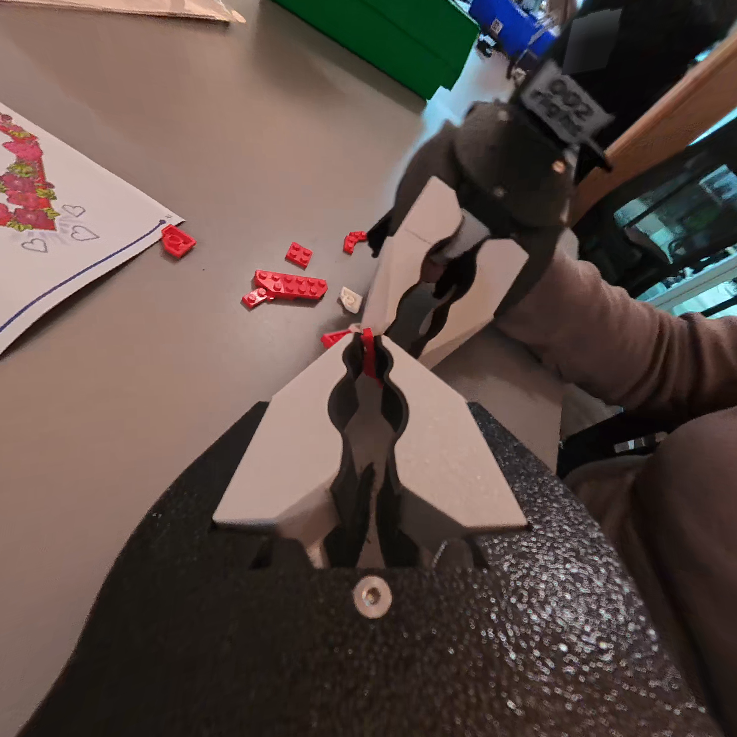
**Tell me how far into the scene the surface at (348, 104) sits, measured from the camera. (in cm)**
38.5 centimetres

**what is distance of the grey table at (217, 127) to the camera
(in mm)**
255 millimetres

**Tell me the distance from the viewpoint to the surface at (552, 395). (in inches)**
12.5 inches

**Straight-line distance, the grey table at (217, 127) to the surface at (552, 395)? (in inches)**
14.7 inches

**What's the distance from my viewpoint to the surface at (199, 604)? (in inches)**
1.9 inches

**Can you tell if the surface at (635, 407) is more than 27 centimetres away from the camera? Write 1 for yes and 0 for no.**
1

